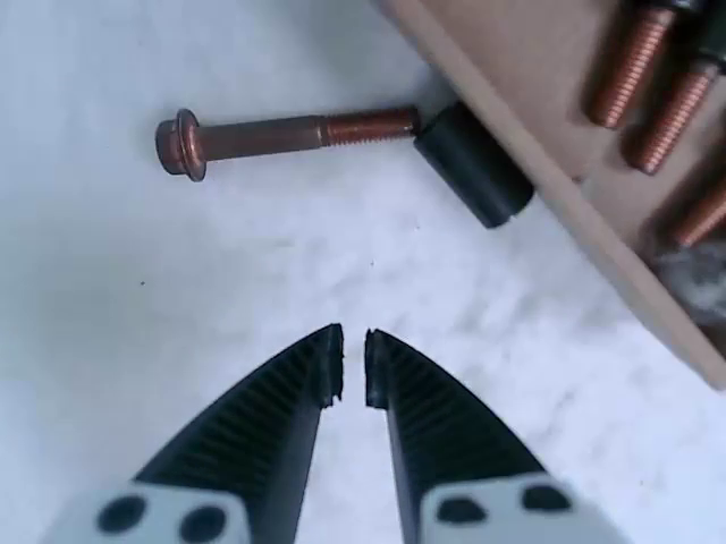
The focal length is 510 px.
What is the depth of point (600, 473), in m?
0.194
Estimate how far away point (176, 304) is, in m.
0.175
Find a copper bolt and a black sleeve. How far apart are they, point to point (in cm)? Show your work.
Copper bolt: at (284, 134), depth ≈ 15.0 cm
Black sleeve: at (475, 166), depth ≈ 14.4 cm
Difference across the image ≈ 5.6 cm
Depth difference = 15.0 − 14.4 = 0.6 cm
Distance = √(difference across the image² + depth difference²) = √(5.6² + 0.6²) = 5.6 cm
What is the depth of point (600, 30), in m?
0.148
